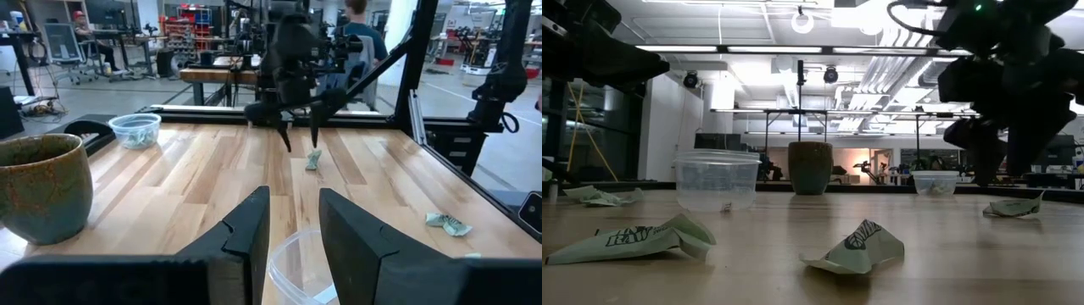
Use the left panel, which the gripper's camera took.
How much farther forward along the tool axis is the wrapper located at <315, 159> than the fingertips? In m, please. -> 0.419
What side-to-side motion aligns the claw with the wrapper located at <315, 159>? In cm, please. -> 7.3 to the right
